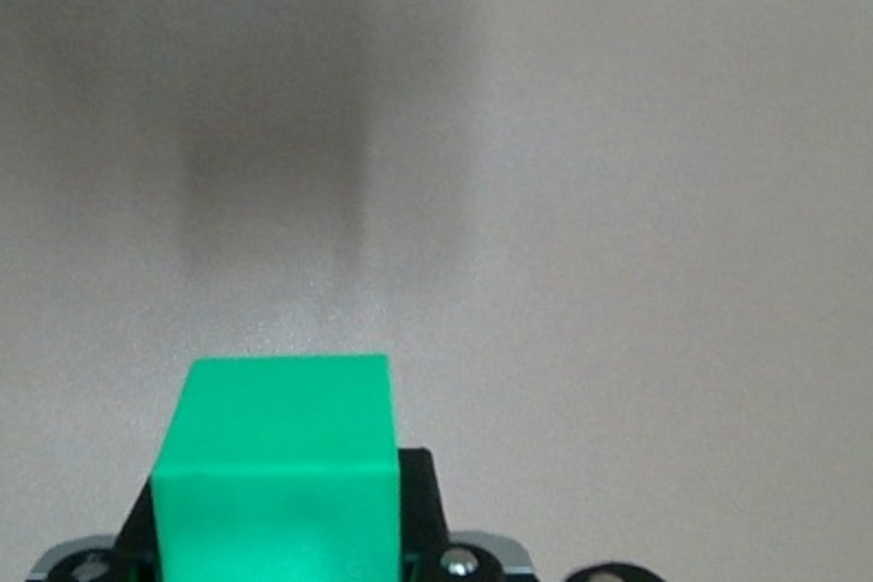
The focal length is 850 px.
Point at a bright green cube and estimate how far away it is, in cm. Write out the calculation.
Location: (274, 478)
Opposite edges: (157, 516), (399, 509)
Apparent span = sqrt((399 - 157)^2 + (516 - 509)^2) = 242 px
Actual span: about 3.4 cm
Depth = focal length * actual span / apparent span = 850 * 3.4 / 242 = 11.9 cm
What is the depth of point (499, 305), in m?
0.255
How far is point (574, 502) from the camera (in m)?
0.264
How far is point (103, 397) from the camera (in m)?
0.247
